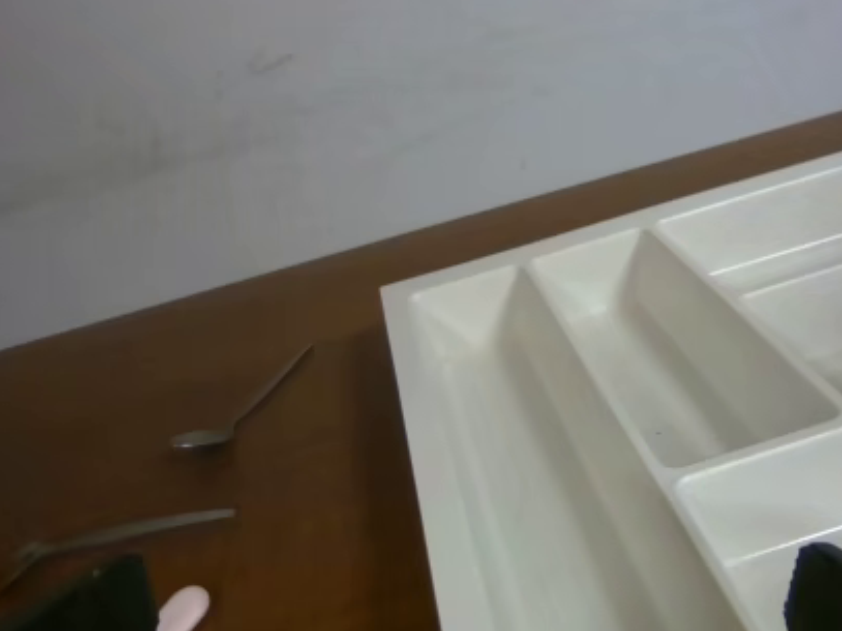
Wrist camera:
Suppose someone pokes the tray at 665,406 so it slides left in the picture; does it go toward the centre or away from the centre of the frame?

Toward the centre.

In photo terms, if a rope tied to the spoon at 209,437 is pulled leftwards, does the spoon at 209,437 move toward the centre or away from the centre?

Away from the centre.

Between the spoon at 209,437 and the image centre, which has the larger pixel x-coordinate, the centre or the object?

The centre.

